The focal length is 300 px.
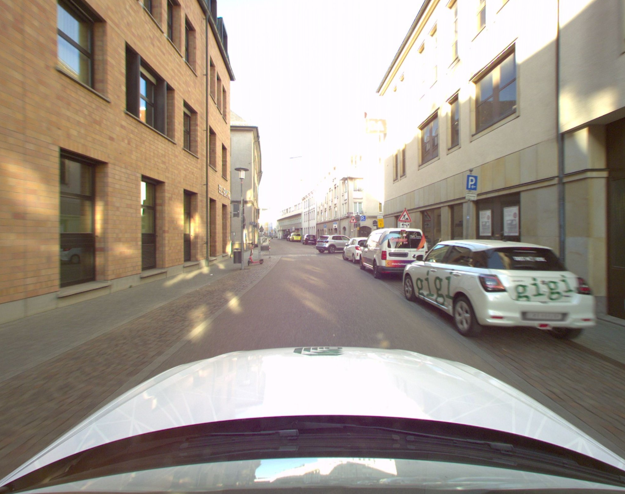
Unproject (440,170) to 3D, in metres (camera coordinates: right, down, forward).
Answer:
(5.70, -3.36, 13.08)

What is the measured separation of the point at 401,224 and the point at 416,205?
1246 millimetres

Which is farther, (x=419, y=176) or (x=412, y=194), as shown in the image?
(x=412, y=194)

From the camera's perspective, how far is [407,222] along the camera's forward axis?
1637 centimetres

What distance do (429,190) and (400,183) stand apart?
4327mm

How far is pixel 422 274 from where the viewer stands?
20.9 ft

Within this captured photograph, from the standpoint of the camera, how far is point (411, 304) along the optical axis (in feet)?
21.9

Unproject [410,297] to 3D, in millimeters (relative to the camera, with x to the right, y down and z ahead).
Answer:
(2259, 1152, 6910)

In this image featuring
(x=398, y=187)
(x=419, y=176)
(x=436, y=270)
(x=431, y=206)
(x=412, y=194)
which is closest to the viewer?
(x=436, y=270)

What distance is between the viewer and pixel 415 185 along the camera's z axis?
16054 millimetres

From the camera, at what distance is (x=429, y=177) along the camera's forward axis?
1435cm

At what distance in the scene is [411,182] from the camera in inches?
654

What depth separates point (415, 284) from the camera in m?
6.75

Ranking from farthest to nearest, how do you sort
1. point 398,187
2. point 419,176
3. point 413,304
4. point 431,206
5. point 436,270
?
point 398,187
point 419,176
point 431,206
point 413,304
point 436,270

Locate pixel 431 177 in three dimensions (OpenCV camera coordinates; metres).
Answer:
(5.68, -3.29, 14.07)

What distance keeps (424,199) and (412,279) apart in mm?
9358

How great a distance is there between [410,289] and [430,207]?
8.62 metres

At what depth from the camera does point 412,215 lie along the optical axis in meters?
16.7

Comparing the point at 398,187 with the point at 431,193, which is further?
the point at 398,187

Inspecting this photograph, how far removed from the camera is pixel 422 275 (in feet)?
20.8

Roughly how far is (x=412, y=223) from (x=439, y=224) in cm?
138

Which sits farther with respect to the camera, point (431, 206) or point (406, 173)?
point (406, 173)

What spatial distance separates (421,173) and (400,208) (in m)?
3.56
